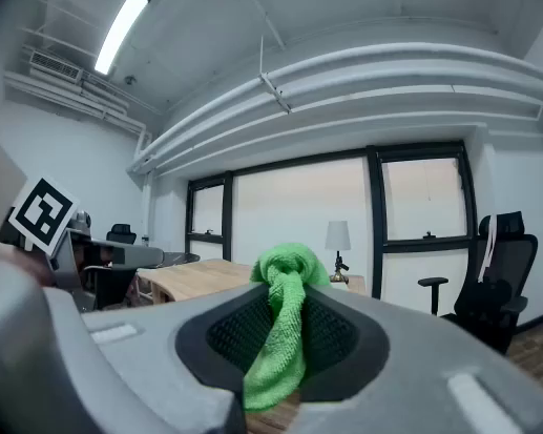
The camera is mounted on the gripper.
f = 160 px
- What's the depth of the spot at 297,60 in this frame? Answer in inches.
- 48.0 in
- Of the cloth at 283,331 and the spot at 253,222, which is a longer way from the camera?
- the spot at 253,222
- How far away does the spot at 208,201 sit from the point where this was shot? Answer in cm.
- 224.3 cm
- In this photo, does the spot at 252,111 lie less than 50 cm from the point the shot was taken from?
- no
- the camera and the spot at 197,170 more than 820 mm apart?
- yes
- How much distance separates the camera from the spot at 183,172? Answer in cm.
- 210.9 cm
